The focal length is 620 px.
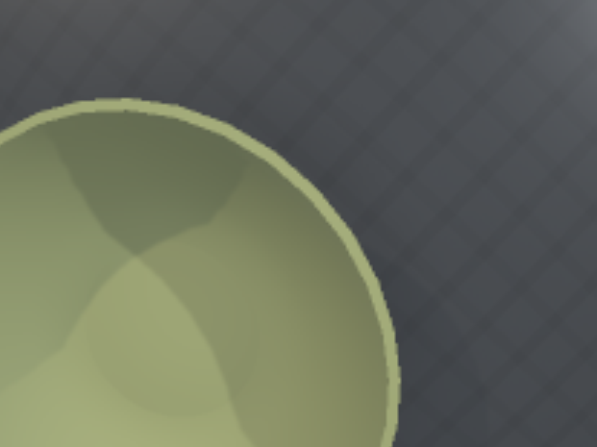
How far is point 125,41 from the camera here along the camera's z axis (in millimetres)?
200

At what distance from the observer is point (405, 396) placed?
0.207m

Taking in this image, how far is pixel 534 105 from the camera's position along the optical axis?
18.7 cm

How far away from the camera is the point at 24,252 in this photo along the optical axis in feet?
0.646

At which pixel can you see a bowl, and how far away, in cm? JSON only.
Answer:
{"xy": [151, 341], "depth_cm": 21.1}

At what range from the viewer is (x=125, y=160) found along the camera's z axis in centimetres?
18.2

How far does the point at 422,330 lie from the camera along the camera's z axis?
0.665ft

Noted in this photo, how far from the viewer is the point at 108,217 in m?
0.202

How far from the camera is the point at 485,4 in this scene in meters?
0.184
